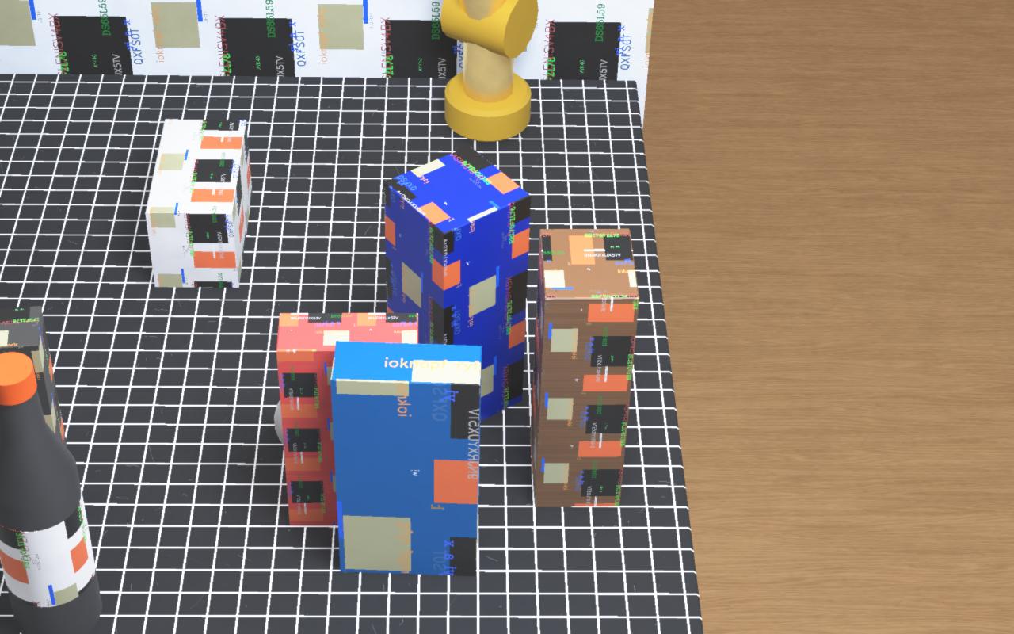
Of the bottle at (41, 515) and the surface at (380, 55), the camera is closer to the bottle at (41, 515).
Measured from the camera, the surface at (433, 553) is one hundred thirty-two centimetres away.
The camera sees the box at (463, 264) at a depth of one hundred thirty-three centimetres.
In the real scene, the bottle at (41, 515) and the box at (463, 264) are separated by thirty-four centimetres, point to point.
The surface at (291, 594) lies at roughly one hundred thirty-two centimetres from the camera.
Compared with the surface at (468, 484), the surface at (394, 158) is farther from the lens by forty-three centimetres.
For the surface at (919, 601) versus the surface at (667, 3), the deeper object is the surface at (667, 3).
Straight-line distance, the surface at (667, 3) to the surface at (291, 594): two hundred fifty-two centimetres.
